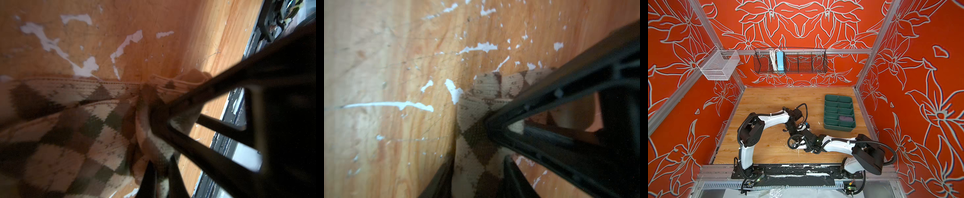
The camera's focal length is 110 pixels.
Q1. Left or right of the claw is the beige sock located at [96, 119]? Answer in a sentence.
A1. To bring the tool in line with the beige sock located at [96, 119], nudge it left.

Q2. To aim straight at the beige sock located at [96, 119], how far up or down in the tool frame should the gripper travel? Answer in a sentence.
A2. In the wrist view, the vertical jog that puts the tool tip in line with the beige sock located at [96, 119] is 38 mm up.

